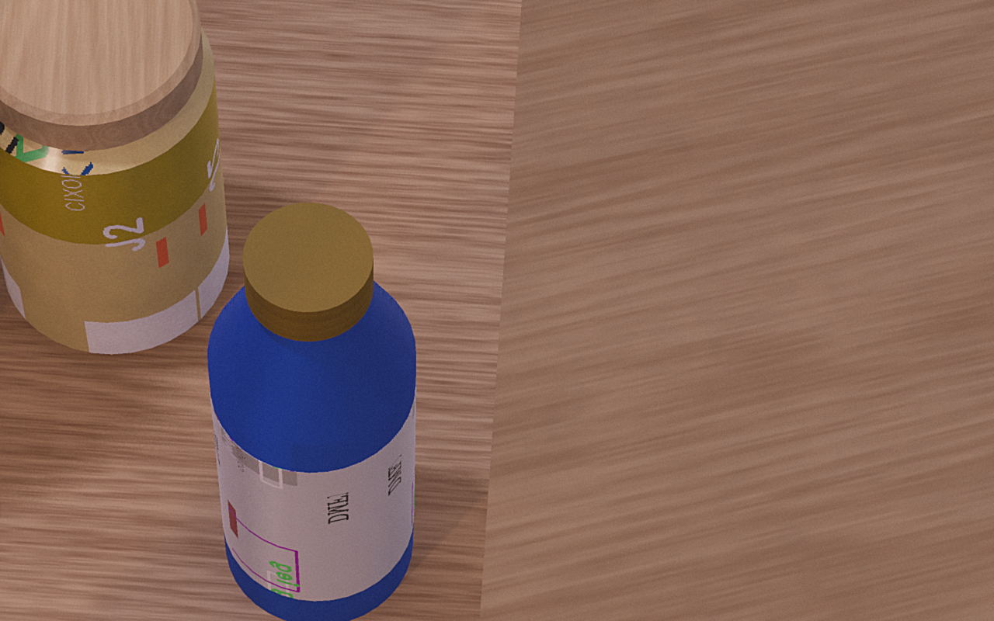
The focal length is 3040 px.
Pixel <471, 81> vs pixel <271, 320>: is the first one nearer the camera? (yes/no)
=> No.
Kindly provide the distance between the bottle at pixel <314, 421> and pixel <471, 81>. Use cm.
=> Roughly 20.9cm.
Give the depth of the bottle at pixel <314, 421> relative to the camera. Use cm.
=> Roughly 71.7cm.
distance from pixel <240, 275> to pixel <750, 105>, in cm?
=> Roughly 97.8cm.
